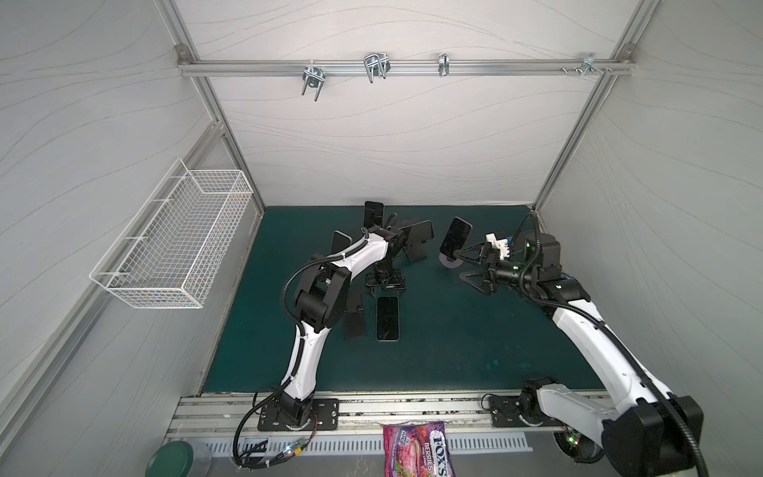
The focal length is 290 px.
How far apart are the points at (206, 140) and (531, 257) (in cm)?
94.4
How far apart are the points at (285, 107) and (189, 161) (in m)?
0.329
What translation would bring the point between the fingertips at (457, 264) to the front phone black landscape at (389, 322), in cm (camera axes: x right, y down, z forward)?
-17.4, 19.5, 15.4
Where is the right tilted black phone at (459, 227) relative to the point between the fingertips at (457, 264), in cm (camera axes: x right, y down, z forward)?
5.9, -10.2, 23.1
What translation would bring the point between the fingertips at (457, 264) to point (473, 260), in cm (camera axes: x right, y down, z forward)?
1.7, -2.0, -8.3
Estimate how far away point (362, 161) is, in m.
1.083
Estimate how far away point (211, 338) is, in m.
0.923
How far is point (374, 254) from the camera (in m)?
0.693
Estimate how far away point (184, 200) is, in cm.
75.7
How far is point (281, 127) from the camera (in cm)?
98.7
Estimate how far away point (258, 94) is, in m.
0.913
